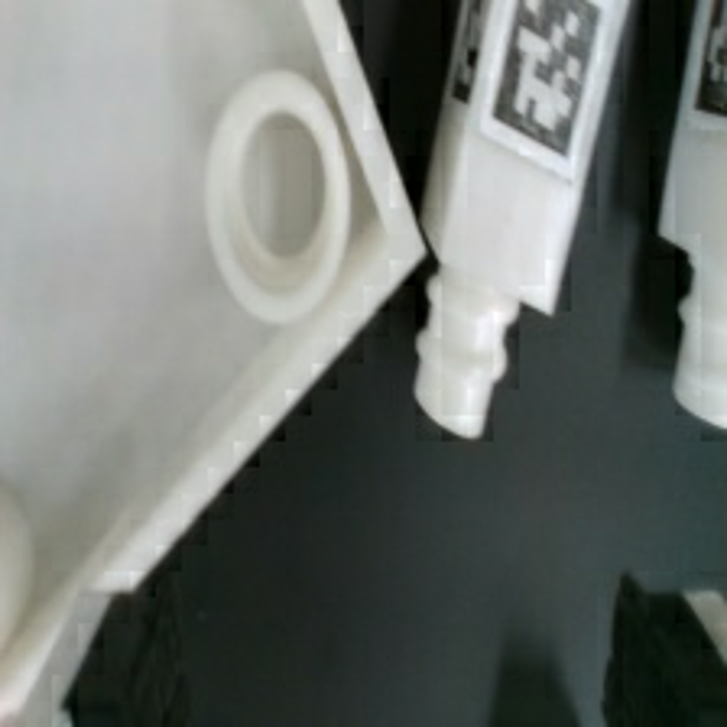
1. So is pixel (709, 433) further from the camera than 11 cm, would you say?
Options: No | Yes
Yes
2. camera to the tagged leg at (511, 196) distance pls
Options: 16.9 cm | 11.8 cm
11.8 cm
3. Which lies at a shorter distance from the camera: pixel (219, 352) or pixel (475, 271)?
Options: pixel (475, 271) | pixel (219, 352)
pixel (475, 271)
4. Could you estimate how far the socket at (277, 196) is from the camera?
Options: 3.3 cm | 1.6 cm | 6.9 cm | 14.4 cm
14.4 cm
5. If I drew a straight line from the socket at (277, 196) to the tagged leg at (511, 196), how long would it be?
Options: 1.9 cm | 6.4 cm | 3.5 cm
6.4 cm
